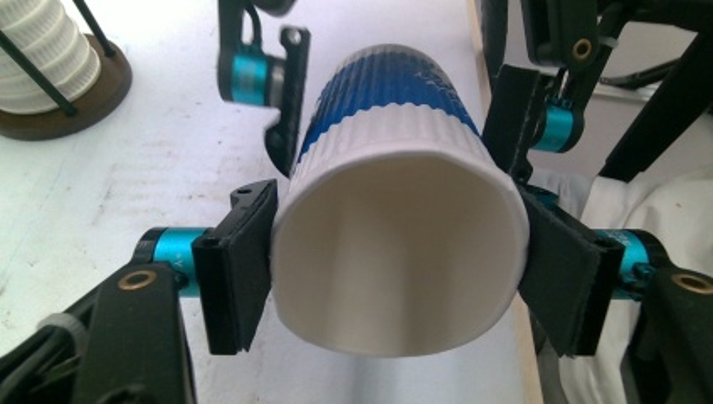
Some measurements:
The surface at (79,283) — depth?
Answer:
The depth is 213 mm.
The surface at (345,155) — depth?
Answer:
The depth is 72 mm.
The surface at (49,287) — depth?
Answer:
The depth is 212 mm.
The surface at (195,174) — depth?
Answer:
The depth is 254 mm.
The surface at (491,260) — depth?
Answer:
The depth is 82 mm.
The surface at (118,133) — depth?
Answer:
The depth is 270 mm.
